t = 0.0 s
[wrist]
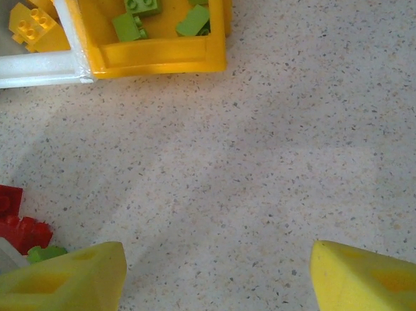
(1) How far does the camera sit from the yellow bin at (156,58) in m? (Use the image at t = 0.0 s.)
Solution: Around 0.232 metres.
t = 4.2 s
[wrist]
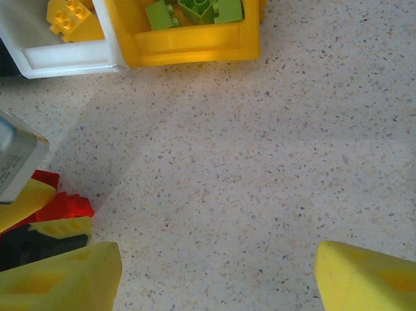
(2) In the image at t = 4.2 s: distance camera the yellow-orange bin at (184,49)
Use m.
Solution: Around 0.231 metres.
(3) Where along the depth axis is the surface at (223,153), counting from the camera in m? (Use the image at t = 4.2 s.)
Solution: Around 0.238 metres.
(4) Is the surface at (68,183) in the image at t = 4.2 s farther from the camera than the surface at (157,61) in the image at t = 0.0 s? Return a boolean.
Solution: True
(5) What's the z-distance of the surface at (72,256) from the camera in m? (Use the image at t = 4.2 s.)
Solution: Around 0.079 metres.
